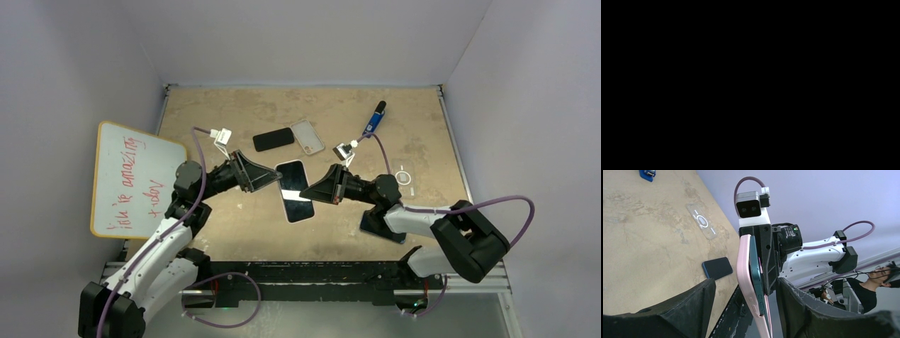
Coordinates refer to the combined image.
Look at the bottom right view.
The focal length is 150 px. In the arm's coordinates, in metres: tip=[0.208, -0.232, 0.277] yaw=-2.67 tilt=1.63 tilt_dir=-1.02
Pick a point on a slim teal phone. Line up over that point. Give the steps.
Slim teal phone: at (756, 275)
Going straight down, the gripper lands at: (745, 280)
Error right in the picture ≈ -0.004 m
Error up in the picture ≈ -0.004 m
Picture right, in the arm's axes = (cos(yaw), sin(yaw)) = (cos(-2.67), sin(-2.67)) = (-0.891, -0.454)
Picture up, in the arm's axes = (-sin(yaw), cos(yaw)) = (0.454, -0.891)
Move = error right * picture right + error up * picture up = -0.004 * (-0.891, -0.454) + (-0.004) * (0.454, -0.891) = (0.002, 0.005) m
Goal = tip + move = (0.208, -0.232) + (0.002, 0.005) = (0.210, -0.227) m
Length of the move = sqrt(0.002^2 + 0.005^2) = 0.005 m
Lined up already (within 0.02 m)? 0.005 < 0.02, so yes
